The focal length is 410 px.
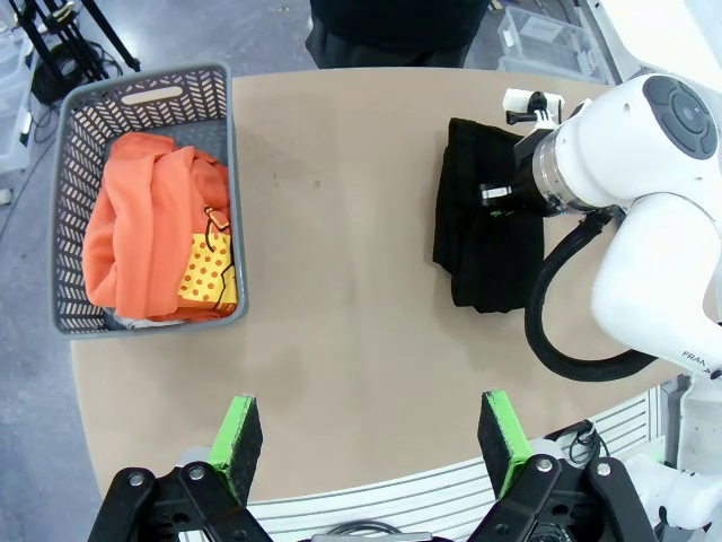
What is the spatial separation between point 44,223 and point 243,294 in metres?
1.467

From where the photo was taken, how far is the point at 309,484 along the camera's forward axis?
48.1 cm

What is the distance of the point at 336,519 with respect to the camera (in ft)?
2.001

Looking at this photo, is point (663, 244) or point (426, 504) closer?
point (663, 244)

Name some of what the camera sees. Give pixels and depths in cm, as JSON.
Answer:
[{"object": "bottoms", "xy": [485, 242], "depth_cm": 51.2}]

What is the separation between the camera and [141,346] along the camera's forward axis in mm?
474

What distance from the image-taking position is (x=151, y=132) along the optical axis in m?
0.510

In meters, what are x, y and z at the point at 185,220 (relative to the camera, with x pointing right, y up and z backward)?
(-0.163, 0.048, -0.355)

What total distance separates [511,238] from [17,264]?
173.5 centimetres

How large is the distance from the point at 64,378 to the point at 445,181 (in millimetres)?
1486

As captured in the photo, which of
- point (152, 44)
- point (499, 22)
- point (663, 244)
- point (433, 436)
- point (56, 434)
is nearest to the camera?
point (663, 244)

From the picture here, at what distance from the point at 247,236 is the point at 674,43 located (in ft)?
4.069

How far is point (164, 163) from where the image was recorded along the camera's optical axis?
1.247 feet

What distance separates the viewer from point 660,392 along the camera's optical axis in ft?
2.452

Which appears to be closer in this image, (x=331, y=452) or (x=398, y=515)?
(x=331, y=452)

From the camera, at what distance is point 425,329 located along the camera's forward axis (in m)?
0.534

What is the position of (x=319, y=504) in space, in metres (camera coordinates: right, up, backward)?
(-0.069, -0.392, -0.610)

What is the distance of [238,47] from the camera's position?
150.8cm
